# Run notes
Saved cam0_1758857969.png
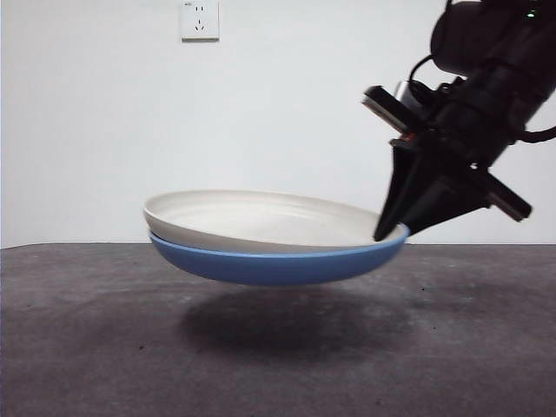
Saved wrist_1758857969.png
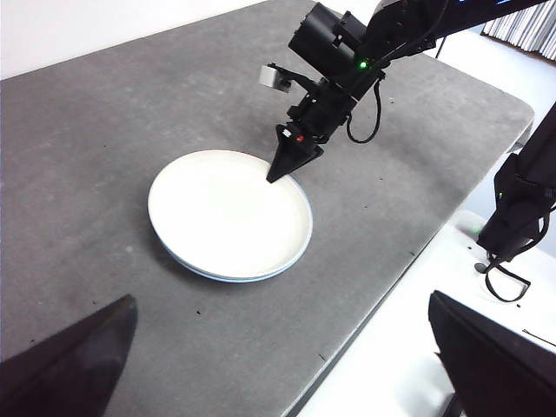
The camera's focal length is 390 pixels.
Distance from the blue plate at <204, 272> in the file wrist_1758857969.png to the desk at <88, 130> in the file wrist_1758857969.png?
37.9cm.
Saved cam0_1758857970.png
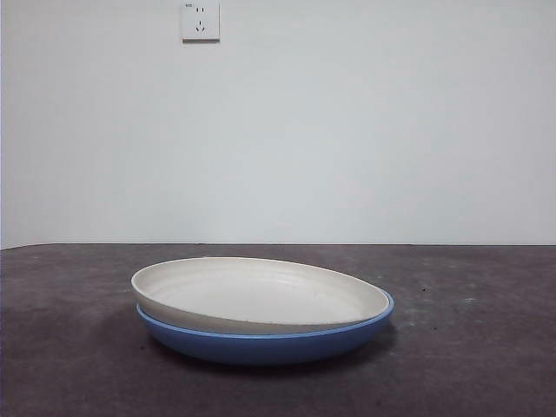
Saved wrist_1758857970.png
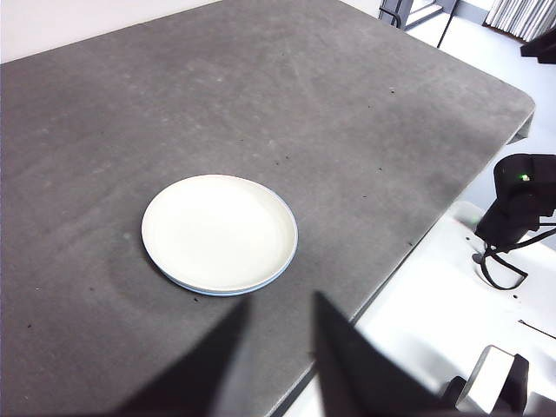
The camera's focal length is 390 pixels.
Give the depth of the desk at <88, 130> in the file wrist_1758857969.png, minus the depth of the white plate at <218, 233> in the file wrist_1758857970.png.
13.6cm.
